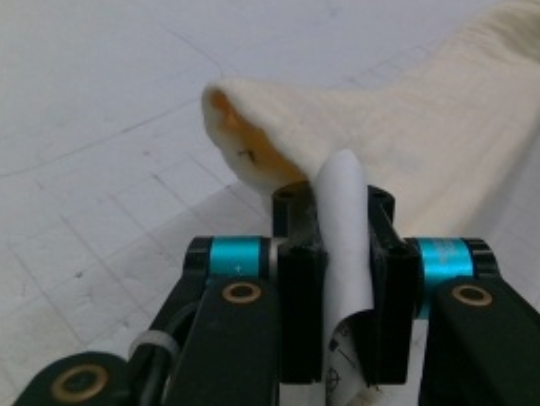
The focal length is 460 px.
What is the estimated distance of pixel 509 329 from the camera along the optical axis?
62mm

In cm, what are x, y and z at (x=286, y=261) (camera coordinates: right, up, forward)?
(0.3, -1.0, 8.1)

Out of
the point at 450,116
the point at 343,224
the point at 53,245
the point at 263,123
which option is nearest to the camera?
the point at 343,224

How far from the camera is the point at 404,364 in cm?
8.2

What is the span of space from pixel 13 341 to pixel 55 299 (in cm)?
1.7

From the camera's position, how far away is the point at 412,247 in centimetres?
8.2

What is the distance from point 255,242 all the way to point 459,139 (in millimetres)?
154

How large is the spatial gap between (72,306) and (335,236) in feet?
0.332

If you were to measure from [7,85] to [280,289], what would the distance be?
20.7 centimetres

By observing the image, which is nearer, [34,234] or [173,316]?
[173,316]

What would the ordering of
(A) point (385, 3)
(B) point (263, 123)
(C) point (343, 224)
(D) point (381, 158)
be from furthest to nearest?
(A) point (385, 3)
(D) point (381, 158)
(B) point (263, 123)
(C) point (343, 224)

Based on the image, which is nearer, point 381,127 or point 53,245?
point 53,245

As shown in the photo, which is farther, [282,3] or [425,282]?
[282,3]

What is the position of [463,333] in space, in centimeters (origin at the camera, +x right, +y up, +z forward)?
(2.7, -1.8, 6.2)

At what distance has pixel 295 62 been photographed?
27.8cm

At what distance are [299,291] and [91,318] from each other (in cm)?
9.2

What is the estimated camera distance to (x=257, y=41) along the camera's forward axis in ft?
0.954

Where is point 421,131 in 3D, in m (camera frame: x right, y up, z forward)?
(0.070, 0.033, 0.209)

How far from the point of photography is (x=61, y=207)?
0.580 ft

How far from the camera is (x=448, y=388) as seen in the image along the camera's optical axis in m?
0.068

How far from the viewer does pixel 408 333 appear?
0.080 m

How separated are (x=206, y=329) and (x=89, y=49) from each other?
23.9 cm

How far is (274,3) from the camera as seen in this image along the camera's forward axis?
0.336 m
